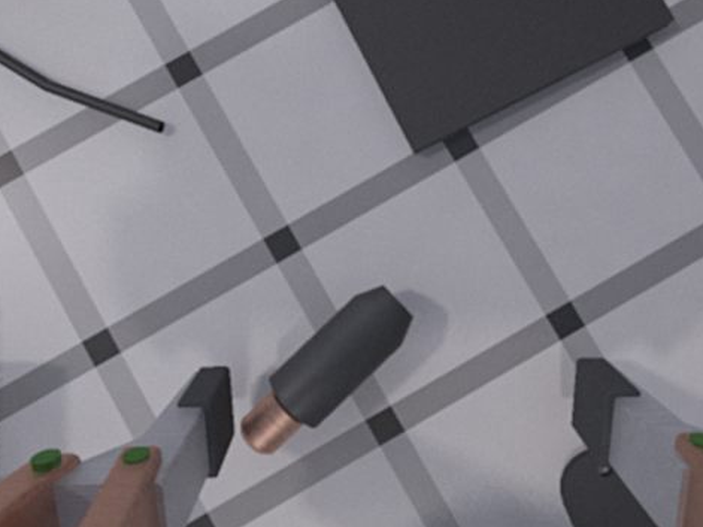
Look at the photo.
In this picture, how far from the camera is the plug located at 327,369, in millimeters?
Its depth is about 127 mm.
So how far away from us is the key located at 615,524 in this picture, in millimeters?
It's 137 mm away.
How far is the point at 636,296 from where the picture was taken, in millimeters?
Roughly 141 mm from the viewpoint.
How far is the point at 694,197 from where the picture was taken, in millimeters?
About 142 mm from the camera.
